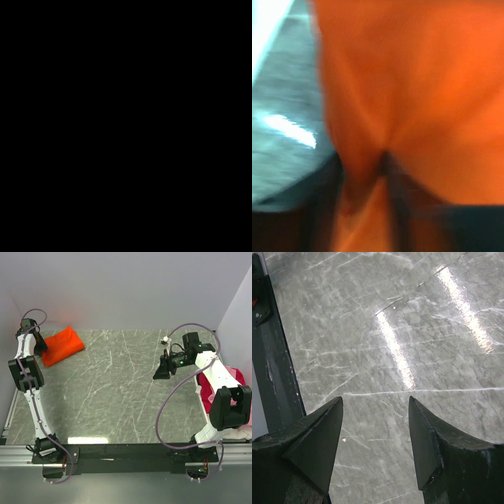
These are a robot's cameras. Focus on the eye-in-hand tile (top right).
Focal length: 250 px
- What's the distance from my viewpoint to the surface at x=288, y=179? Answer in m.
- 0.155 metres, roughly.
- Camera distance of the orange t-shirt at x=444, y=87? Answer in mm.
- 134 millimetres or so.
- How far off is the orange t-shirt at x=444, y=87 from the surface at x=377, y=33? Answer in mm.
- Roughly 45 millimetres in a straight line.
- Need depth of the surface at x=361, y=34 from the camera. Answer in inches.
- The depth is 5.0 inches.
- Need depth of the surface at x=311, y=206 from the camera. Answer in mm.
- The surface at x=311, y=206 sits about 83 millimetres away.
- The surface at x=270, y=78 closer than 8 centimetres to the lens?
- No
